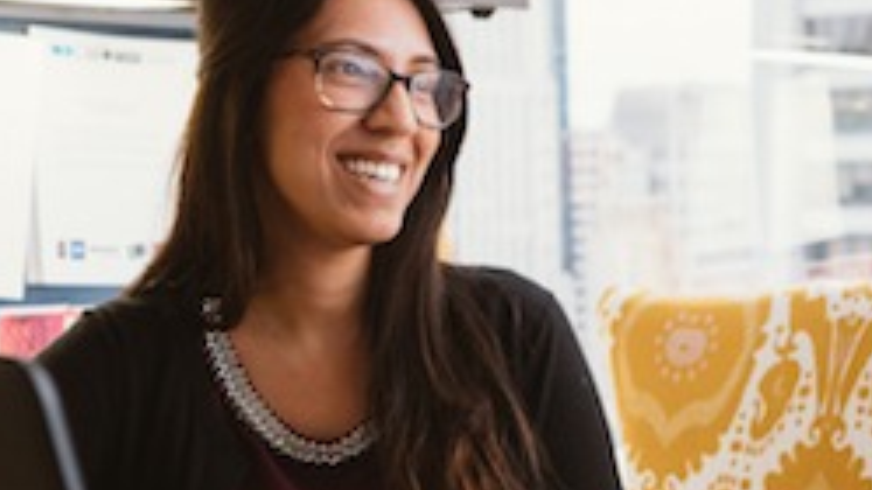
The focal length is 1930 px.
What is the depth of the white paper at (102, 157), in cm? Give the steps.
Edges: (114, 35), (106, 289)
Actual size ≈ 29.8 cm
Size in the image = √((114 − 106)² + (289 − 35)²) = 254 px
Depth = focal length × actual size / size in the image = 1930 × 29.8 / 254 = 226.4 cm
